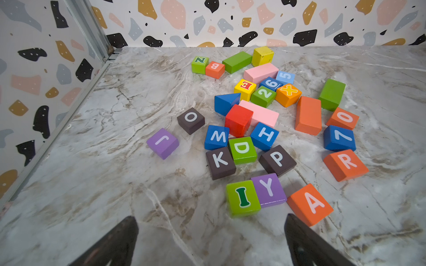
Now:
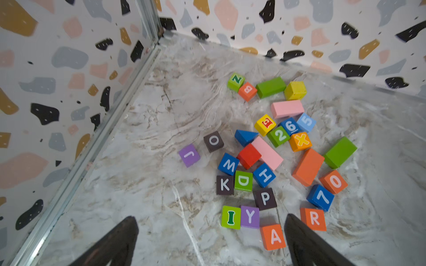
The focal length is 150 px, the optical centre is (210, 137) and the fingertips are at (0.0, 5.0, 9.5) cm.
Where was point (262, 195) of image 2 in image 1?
[272, 156]
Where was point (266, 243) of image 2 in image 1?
[306, 216]
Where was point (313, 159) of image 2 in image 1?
[310, 104]
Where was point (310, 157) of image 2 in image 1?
[305, 103]
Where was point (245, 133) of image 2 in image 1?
[227, 96]
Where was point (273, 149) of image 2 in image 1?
[264, 107]
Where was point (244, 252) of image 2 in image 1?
[280, 247]
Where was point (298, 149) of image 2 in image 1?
[290, 101]
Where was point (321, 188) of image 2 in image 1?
[334, 128]
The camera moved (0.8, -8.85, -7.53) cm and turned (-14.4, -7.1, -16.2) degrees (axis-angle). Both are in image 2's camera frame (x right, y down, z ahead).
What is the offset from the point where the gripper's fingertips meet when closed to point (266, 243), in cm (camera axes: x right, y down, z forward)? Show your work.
Same point in image 1: (306, 216)
Lens distortion: small, but non-square pixels can throw off triangulation
Estimated depth ≈ 22.2 cm
Right of the camera ≈ 8.3 cm
Down from the camera ≈ 14.7 cm
Offset = (right, down, depth) - fingertips = (8.3, 14.7, 22.2) - (0.0, 5.0, 9.5) = (8.3, 9.7, 12.7) cm
Would closing now pinch that exact spot? no
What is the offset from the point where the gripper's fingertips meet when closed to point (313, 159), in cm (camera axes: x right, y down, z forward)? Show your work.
Same point in image 1: (310, 104)
Lens distortion: small
With the camera's turn undone = (310, 104) rotated by (14.4, 7.1, 16.2) degrees = (360, 95)
Parallax in y = 95 - 159 = -64 px
Pixels from centre = 95 - 137 = -42 px
Depth = (focal length * move down - pixels from centre * move ahead) / parallax = (150 * (-8.85) - (-42) * (-7.53)) / (-64) = (-1327.5 - 316.26) / (-64) = -1643.76 / (-64) = 25.7 cm
Right of the camera ≈ 17.7 cm
Down from the camera ≈ 3.5 cm
Offset = (right, down, depth) - fingertips = (17.7, 3.5, 25.7) - (0.0, 5.0, 9.5) = (17.7, -1.5, 16.2) cm
Would closing now pinch that exact spot? no
